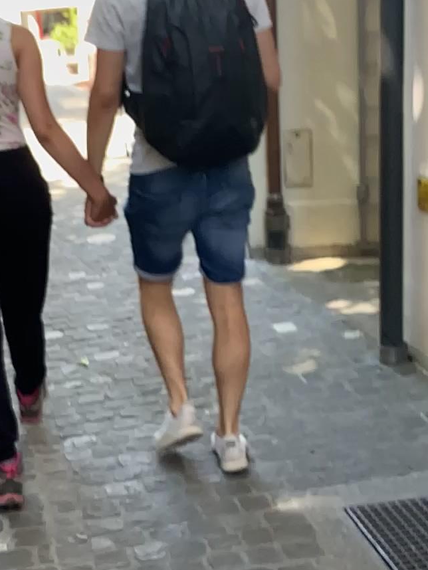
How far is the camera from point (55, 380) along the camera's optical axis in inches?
167

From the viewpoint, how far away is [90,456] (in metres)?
3.49

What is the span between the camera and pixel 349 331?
4654 millimetres

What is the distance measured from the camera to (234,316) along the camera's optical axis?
10.7ft

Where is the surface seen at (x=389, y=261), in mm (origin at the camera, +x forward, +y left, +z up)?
(4107, -660, 86)

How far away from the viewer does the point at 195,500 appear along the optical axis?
313cm

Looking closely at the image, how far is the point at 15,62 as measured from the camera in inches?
120

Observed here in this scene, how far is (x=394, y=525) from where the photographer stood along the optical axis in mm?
2890

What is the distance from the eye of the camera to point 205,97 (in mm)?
2805

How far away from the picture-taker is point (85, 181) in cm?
300
